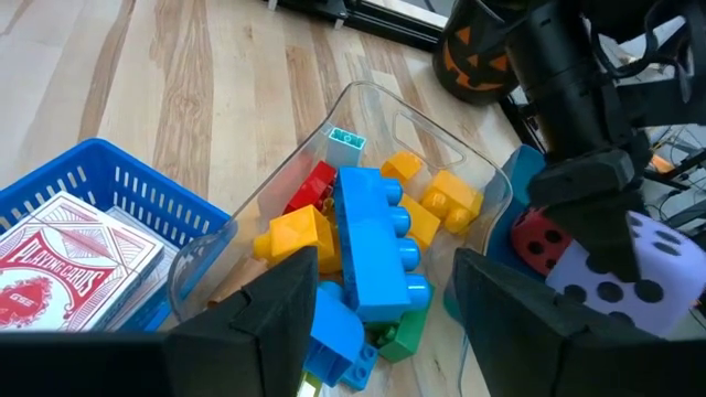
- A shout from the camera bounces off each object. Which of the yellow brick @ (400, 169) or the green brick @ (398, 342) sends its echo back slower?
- The yellow brick.
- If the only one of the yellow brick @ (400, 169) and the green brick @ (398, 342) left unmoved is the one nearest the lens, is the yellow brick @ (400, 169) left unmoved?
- No.
